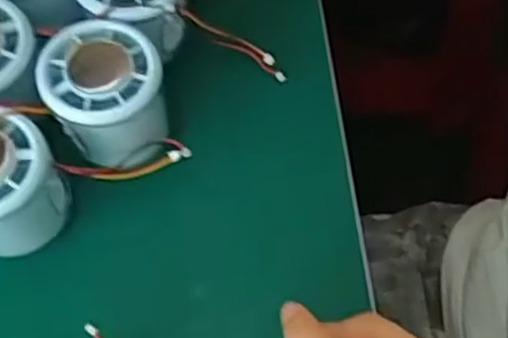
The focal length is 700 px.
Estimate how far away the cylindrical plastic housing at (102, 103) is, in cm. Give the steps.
Opposite edges: (101, 20), (101, 166)
Actual size ≈ 7.3 cm
Apparent size = 166 − 20 = 146 px
Distance from the camera = focal length × actual size / apparent size = 700 × 7.3 / 146 = 35.0 cm
